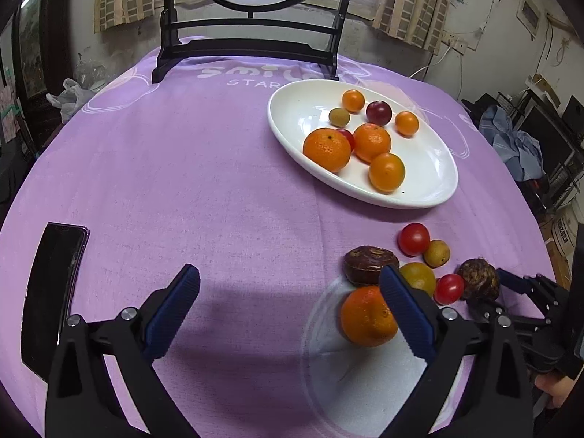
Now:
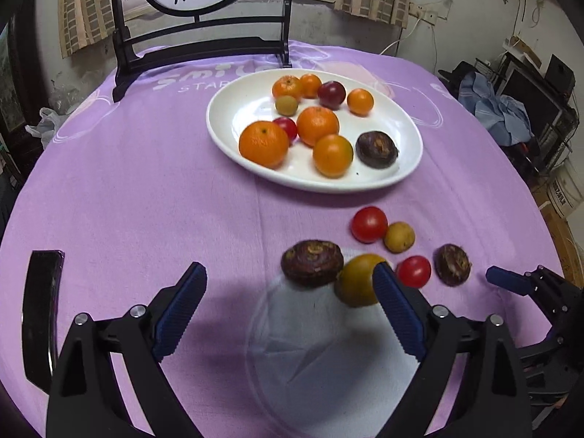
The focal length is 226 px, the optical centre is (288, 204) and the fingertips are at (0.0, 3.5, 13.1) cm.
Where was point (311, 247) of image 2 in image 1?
[373, 250]
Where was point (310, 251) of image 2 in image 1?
[373, 252]
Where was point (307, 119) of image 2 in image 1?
[365, 135]
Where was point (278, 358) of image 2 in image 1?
[331, 358]
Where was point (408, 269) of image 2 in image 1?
[444, 285]
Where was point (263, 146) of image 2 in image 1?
[329, 152]
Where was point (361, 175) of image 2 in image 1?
[407, 194]
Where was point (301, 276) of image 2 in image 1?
[364, 275]
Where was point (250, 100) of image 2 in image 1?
[302, 106]
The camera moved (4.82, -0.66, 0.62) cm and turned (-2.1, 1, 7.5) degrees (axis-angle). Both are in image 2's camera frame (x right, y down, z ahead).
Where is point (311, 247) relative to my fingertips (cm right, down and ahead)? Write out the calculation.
In image 1: (373, 250)
Lens distortion: too large to triangulate
Estimated depth ≈ 14.9 cm
Right of the camera = (x − centre x) × depth / focal length = (311 − 288) × 14.9 / 226 = 1.5 cm
Down from the camera = (y − centre y) × depth / focal length = (247 − 204) × 14.9 / 226 = 2.8 cm
From the fingertips = (right, down, depth) − fingertips = (1.5, 2.8, 14.9) − (0.0, 3.5, 13.1) = (1.5, -0.7, 1.8) cm
Between the fingers? no
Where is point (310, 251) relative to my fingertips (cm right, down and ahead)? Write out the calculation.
In image 1: (373, 252)
Lens distortion: too large to triangulate
Estimated depth ≈ 14.5 cm
Right of the camera = (x − centre x) × depth / focal length = (310 − 288) × 14.5 / 226 = 1.4 cm
Down from the camera = (y − centre y) × depth / focal length = (251 − 204) × 14.5 / 226 = 3.0 cm
From the fingertips = (right, down, depth) − fingertips = (1.4, 3.0, 14.5) − (0.0, 3.5, 13.1) = (1.4, -0.5, 1.4) cm
Between the fingers? maybe
